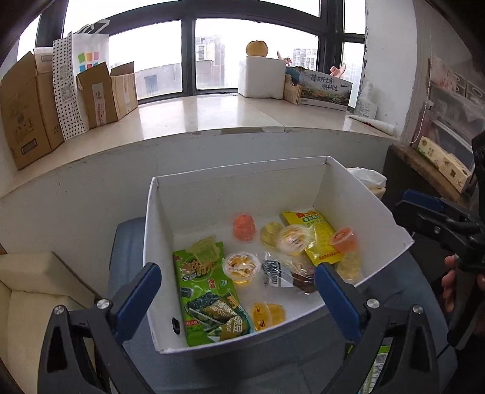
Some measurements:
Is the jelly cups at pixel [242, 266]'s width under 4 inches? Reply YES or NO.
YES
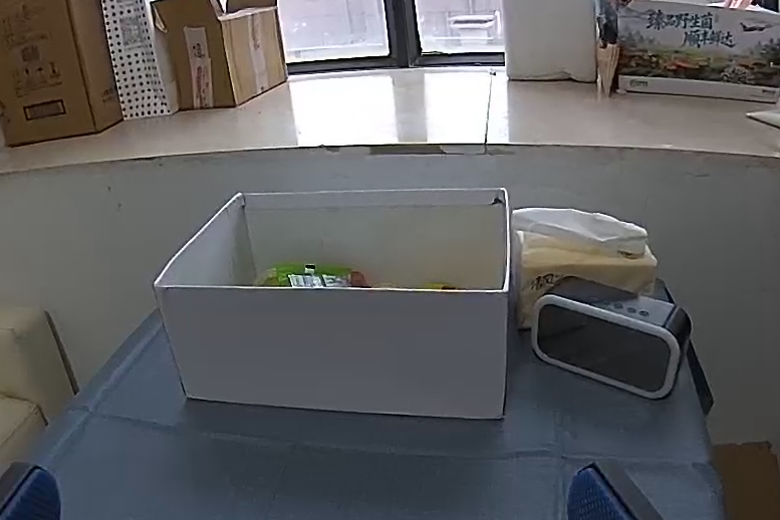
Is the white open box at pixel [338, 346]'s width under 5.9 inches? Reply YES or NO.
NO
